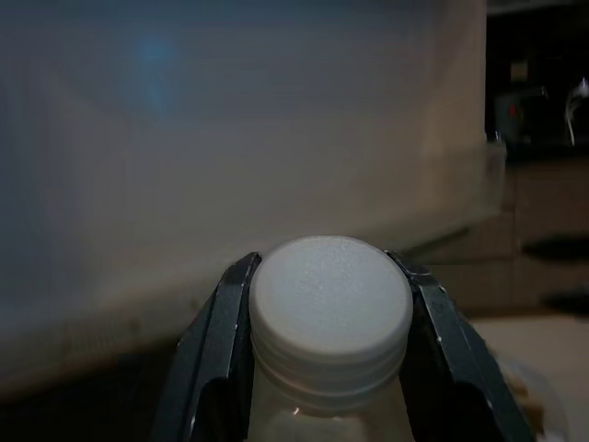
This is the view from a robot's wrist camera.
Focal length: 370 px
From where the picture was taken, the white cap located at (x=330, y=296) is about 8 centimeters away.
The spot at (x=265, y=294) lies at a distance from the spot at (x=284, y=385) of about 2 centimeters.
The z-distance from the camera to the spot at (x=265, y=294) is 8 centimeters.
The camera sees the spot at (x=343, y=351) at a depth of 7 centimeters.
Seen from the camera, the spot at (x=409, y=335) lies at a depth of 8 centimeters.
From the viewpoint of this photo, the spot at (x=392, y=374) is 8 centimeters away.
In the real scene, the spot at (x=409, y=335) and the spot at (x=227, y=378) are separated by 4 centimeters, point to point.
